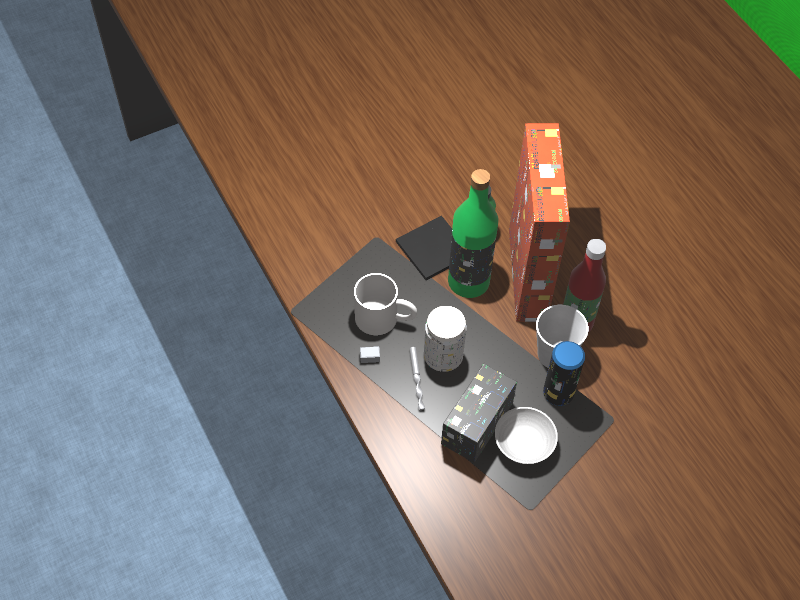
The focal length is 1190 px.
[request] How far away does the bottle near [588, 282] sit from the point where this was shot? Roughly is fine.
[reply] About 2.0m from the camera.
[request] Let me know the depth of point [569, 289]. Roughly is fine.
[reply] Maybe 2.0m.
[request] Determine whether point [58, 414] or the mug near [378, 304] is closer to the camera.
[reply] The mug near [378, 304] is the nearer one.
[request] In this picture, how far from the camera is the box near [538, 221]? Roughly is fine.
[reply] 1.9m.
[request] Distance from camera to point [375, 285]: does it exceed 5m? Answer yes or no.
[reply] No.
